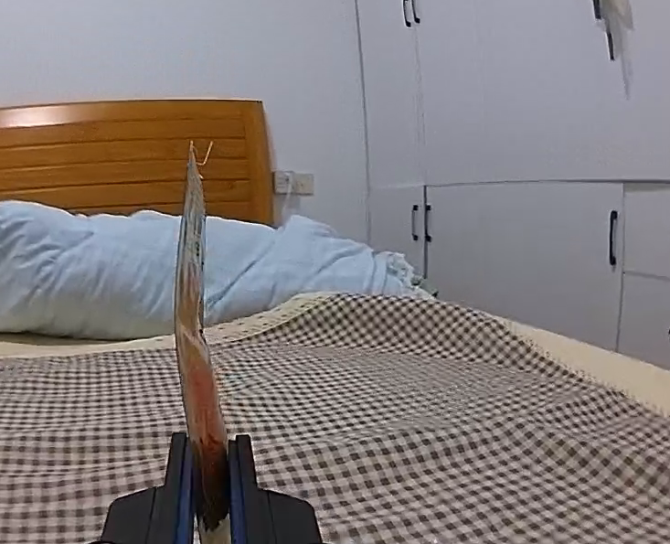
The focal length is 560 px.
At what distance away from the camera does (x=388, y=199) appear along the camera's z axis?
2142 mm

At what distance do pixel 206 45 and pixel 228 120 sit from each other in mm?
320

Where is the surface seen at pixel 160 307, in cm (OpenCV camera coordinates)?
(-26.4, 5.4, 82.4)

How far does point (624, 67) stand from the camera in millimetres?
1085

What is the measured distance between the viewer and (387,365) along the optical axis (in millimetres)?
686

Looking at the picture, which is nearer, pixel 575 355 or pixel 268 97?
pixel 575 355

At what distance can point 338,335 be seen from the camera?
2.622ft

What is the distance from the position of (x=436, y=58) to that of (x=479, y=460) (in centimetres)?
161.1

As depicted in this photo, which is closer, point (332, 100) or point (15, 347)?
point (15, 347)

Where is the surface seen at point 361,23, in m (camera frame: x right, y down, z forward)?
(0.149, -1.032, 2.200)

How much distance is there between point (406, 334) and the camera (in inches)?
30.34

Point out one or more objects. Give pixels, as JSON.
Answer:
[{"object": "thin flat pale-yellow packet", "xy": [198, 341]}]

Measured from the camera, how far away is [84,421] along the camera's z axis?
47.9 cm

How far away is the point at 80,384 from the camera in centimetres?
59.0

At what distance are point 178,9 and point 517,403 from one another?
1939mm

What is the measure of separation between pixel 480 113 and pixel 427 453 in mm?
1375

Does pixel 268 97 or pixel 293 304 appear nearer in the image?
pixel 293 304

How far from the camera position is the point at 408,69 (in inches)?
76.02
